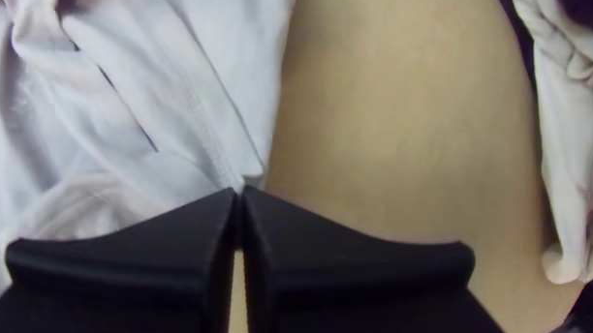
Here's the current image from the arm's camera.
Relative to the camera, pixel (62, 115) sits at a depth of 15.0 centimetres.
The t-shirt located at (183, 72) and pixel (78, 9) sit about 8.2 centimetres from each other.
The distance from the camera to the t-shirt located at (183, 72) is 14.5 centimetres.
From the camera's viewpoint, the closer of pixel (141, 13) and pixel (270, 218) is pixel (270, 218).
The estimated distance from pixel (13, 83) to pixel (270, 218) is 19.6 centimetres.
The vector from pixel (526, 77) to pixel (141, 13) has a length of 26.8 centimetres.
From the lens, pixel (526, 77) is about 20.6 centimetres away.
